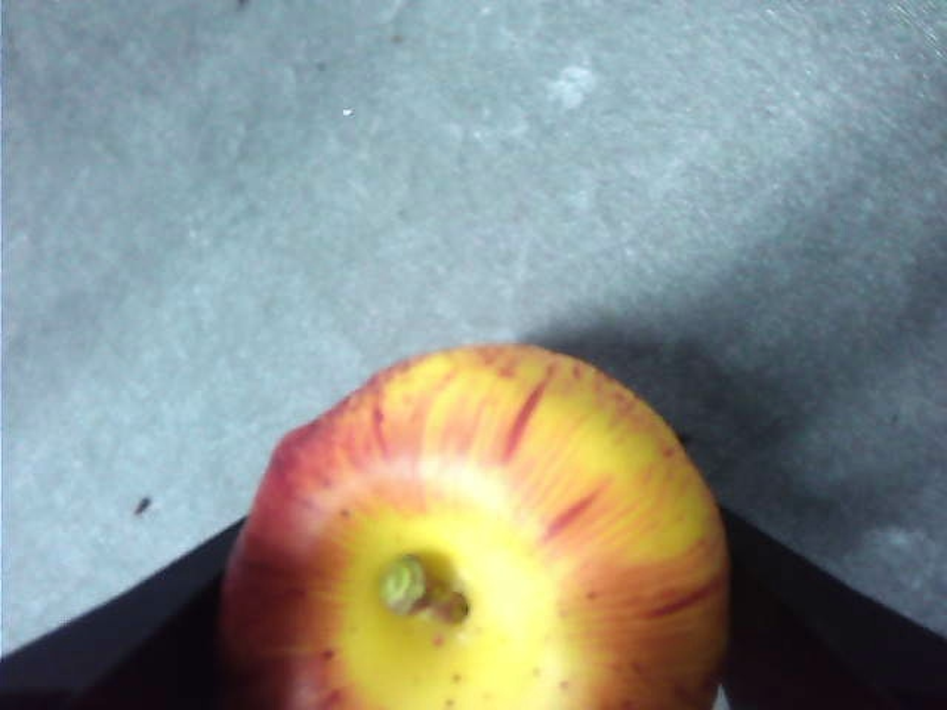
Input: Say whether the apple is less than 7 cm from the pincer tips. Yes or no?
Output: Yes.
